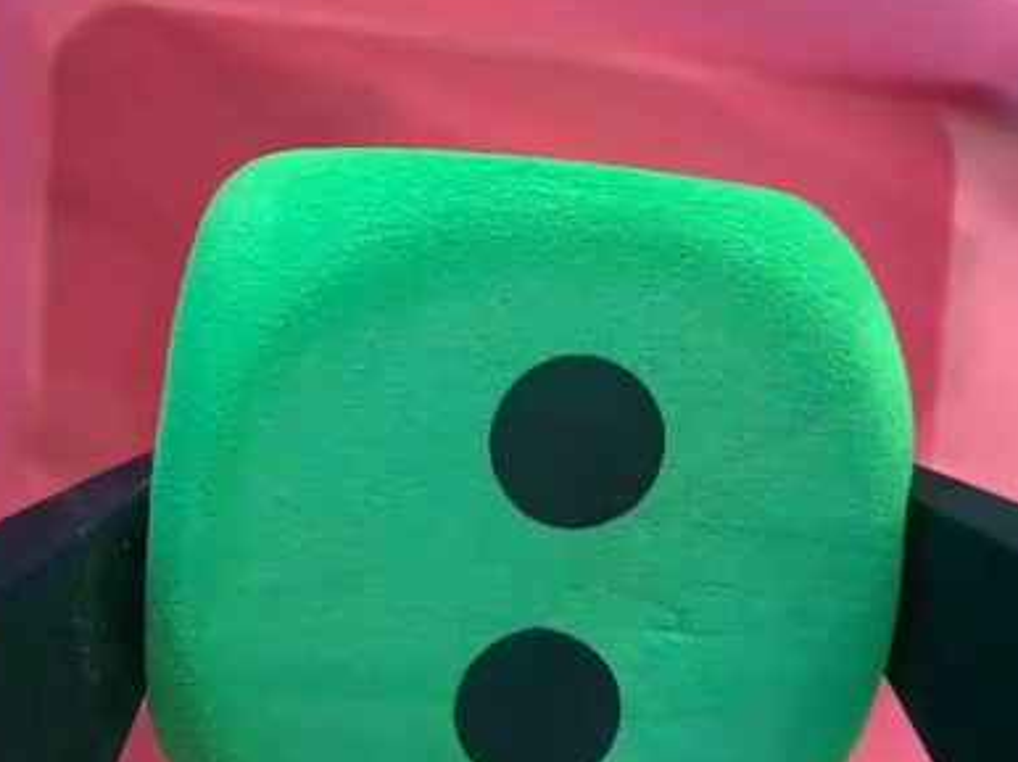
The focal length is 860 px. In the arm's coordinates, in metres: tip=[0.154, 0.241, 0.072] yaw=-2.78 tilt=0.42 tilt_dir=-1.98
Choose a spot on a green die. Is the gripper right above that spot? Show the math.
Green die: pixel (528, 489)
Spot straight below the gripper: (513, 473)
Gap right in the picture: about -0.009 m
Gap up in the picture: about 0.004 m
Picture right, in the arm's axes = (cos(yaw), sin(yaw)) = (cos(-2.78), sin(-2.78)) = (-0.935, -0.354)
Picture up, in the arm's axes = (-sin(yaw), cos(yaw)) = (0.354, -0.935)
Move = gap right * picture right + gap up * picture up = -0.009 * (-0.935, -0.354) + 0.004 * (0.354, -0.935) = (0.010, -0.001) m
Goal = tip + move = (0.154, 0.241) + (0.010, -0.001) = (0.164, 0.240) m
Distance to move = sqrt(0.010^2 + (-0.001)^2) = 0.010 m
Lined up (within 0.02 m)? 0.010 < 0.02, so yes
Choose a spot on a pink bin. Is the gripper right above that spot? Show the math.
Pink bin: pixel (191, 9)
Spot straight below the gripper: (513, 473)
Gap right in the picture: about -0.037 m
Gap up in the picture: about 0.079 m
Picture right, in the arm's axes = (cos(yaw), sin(yaw)) = (cos(-2.78), sin(-2.78)) = (-0.935, -0.354)
Picture up, in the arm's axes = (-sin(yaw), cos(yaw)) = (0.354, -0.935)
Move = gap right * picture right + gap up * picture up = -0.037 * (-0.935, -0.354) + 0.079 * (0.354, -0.935) = (0.063, -0.061) m
Goal = tip + move = (0.154, 0.241) + (0.063, -0.061) = (0.217, 0.180) m
Distance to move = sqrt(0.063^2 + (-0.061)^2) = 0.088 m
Lined up (within 0.02 m)? 0.088 >= 0.02, so no
